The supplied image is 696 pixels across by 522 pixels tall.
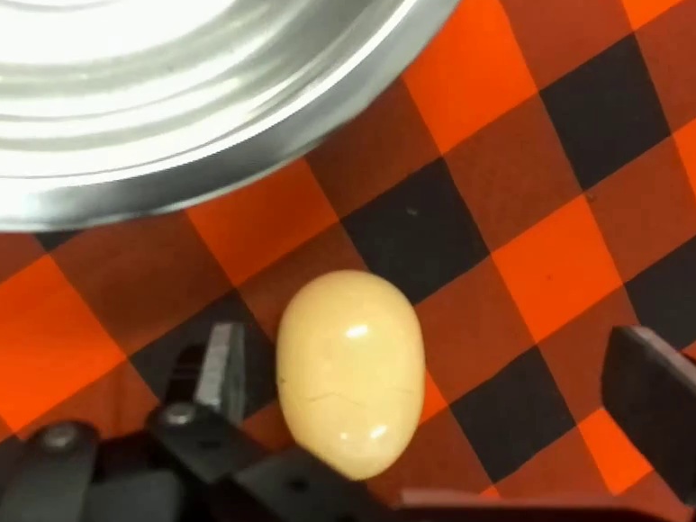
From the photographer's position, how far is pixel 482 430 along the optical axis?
24.6 centimetres

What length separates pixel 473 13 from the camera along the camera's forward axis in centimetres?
21.6

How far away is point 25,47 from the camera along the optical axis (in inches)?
6.28

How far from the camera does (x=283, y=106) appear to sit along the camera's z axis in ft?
0.405

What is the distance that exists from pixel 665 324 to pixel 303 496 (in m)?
0.217

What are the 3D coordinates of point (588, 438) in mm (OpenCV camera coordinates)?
(93, 69, 263)

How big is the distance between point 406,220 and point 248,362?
2.75 inches

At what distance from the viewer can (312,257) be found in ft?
0.697

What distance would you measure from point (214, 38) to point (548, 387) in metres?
0.173

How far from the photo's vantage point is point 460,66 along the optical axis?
0.218m

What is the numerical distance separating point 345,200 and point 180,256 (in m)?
0.055

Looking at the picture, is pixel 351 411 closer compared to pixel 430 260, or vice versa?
pixel 351 411

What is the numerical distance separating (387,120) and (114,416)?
127 mm

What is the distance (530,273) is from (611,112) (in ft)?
0.203

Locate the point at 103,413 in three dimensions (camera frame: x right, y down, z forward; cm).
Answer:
(-7.6, 4.8, 20.0)

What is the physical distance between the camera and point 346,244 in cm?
21.5

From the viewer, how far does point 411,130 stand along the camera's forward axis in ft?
0.708

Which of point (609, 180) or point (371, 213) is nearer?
point (371, 213)

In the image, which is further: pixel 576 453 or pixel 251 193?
pixel 576 453

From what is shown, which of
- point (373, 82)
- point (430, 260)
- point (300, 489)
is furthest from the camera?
point (430, 260)

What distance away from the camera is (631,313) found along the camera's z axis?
258mm

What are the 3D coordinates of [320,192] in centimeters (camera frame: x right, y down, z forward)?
(-0.9, -2.2, 20.9)

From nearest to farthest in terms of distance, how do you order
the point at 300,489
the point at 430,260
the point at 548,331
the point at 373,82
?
the point at 300,489 < the point at 373,82 < the point at 430,260 < the point at 548,331
